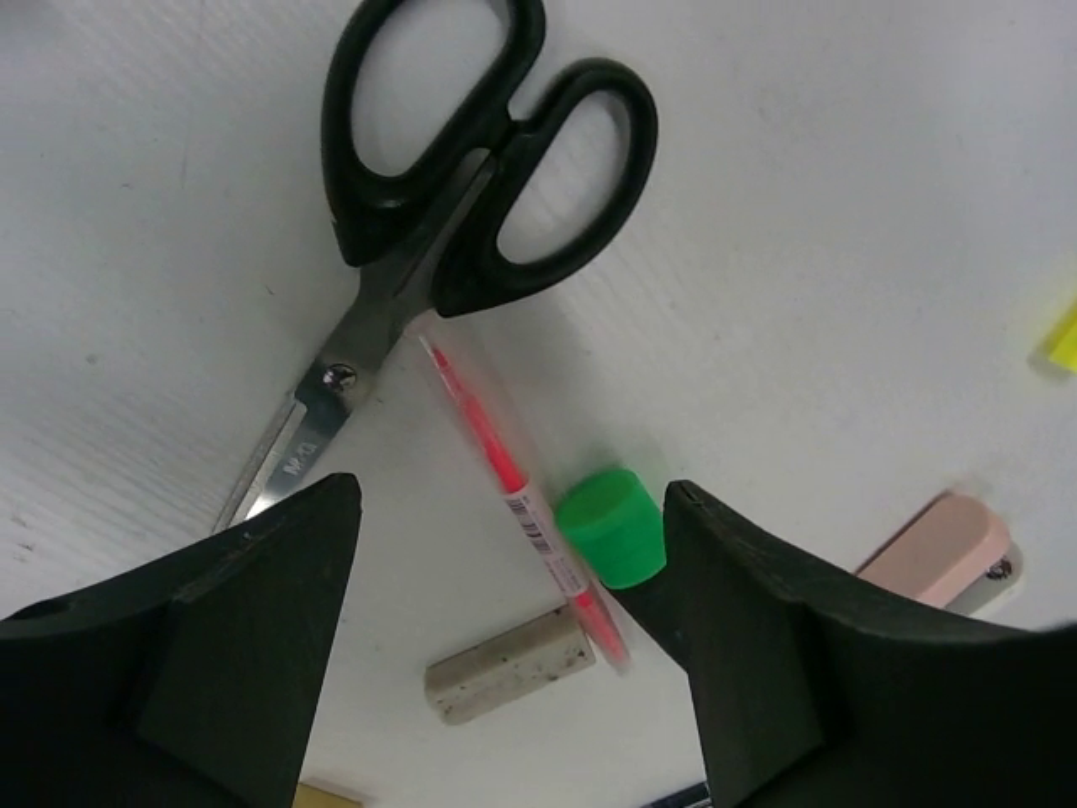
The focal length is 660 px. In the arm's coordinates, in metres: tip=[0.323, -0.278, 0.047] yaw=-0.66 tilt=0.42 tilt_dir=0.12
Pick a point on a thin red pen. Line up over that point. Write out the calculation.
Thin red pen: at (480, 430)
Where the gripper would land: (486, 439)
Gap right in the picture ≈ -0.002 m
Gap up in the picture ≈ 0.004 m
Picture right, in the arm's axes = (cos(yaw), sin(yaw)) = (cos(-0.66), sin(-0.66)) = (0.790, -0.613)
Picture up, in the arm's axes = (-sin(yaw), cos(yaw)) = (0.613, 0.790)
Move = gap right × picture right + gap up × picture up = -0.002 × (0.790, -0.613) + 0.004 × (0.613, 0.790) = (0.001, 0.004) m
Goal = tip + move = (0.323, -0.278) + (0.001, 0.004) = (0.324, -0.274) m
Distance to move = √(0.001² + 0.004²) = 0.004 m
Lined up before moving (within 0.02 m)? 0.004 < 0.02, so yes
